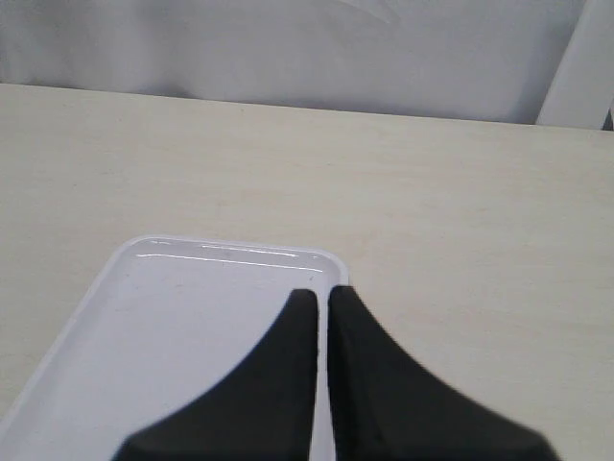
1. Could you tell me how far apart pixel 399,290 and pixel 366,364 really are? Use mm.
327 mm
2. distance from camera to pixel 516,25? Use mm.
587 mm
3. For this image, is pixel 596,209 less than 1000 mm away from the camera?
yes
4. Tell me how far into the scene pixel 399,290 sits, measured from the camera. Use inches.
15.6 in
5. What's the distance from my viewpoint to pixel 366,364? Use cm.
7.8 cm
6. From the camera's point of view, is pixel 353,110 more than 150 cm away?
no
